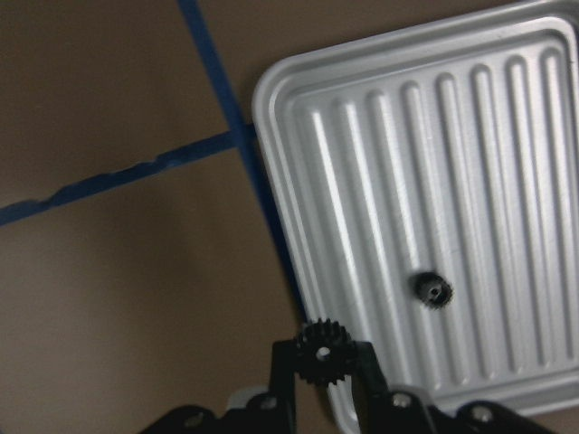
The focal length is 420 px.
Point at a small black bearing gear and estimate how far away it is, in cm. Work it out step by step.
Pixel: (324, 345)
Endpoints: (324, 321), (326, 385)
Apparent span = √((326 − 324)² + (385 − 321)²) = 64 px
Actual span ≈ 2.4 cm
Distance = focal length × actual span / apparent span = 420 × 2.4 / 64 = 15.8 cm
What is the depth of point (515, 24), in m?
0.22
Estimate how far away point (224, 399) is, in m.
0.28
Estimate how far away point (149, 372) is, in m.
0.28
